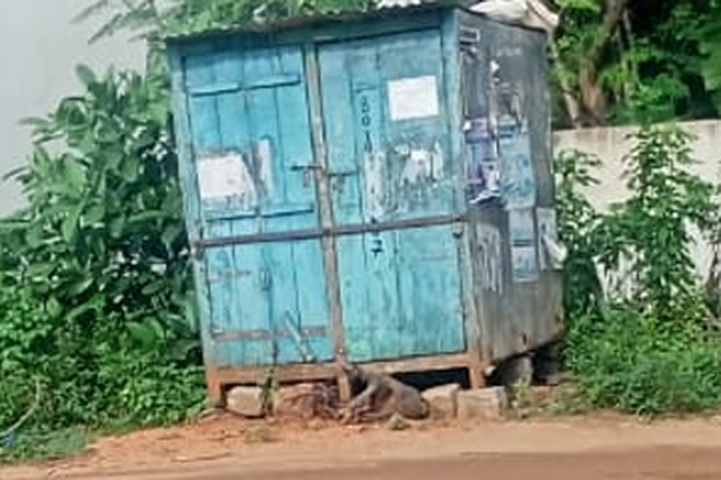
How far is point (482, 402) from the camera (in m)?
10.805
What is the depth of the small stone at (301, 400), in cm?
1112.5
